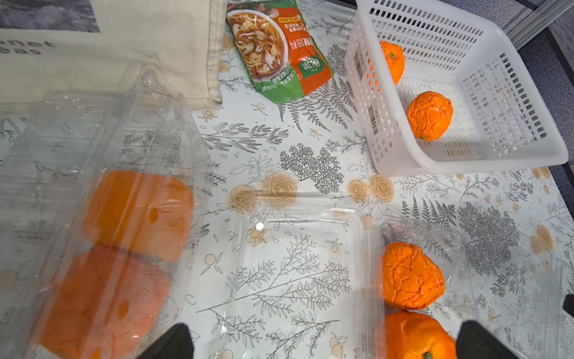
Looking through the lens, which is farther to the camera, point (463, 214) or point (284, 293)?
point (463, 214)

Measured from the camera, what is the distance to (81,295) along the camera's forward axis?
0.174 m

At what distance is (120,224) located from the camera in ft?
0.620

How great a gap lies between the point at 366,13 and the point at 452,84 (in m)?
0.305

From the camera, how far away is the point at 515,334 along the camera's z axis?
0.345m

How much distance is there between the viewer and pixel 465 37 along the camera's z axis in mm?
445

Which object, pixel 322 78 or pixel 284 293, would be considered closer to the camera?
pixel 284 293

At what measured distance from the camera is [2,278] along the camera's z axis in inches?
8.69

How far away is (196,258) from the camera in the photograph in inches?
10.28

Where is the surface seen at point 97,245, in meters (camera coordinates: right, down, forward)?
(-0.115, 0.038, 0.187)

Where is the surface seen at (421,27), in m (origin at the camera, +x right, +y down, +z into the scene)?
(0.214, -0.224, 0.410)

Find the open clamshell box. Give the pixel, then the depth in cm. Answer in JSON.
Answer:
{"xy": [285, 294], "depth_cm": 27.3}

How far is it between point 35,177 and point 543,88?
0.921 metres

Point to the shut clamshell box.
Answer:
(95, 231)

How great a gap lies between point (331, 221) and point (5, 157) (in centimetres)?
28.9

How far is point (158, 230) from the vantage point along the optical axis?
0.636 feet

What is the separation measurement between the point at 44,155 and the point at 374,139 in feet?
1.078

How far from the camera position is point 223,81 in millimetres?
342

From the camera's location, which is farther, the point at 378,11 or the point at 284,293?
the point at 378,11
